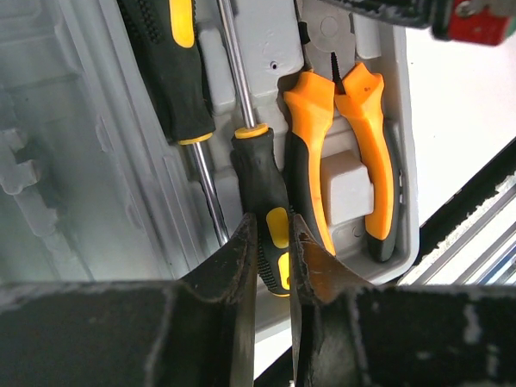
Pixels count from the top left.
Query: Is the pliers at pixel 324,24 located at the right of the gripper, in this picture? Reply YES or NO.
Result: YES.
Query: Is the gripper going to be short of the pliers at pixel 324,24 even after moving 0.09 meters in the direction it points? Reply YES or NO.
Result: NO.
Query: By how much, and which way, is the screwdriver at pixel 263,190 off to the side of the gripper?
Result: Left by 0.004 meters.
Query: Depth reading at the screwdriver at pixel 263,190?
Result: Around 0.137 meters.
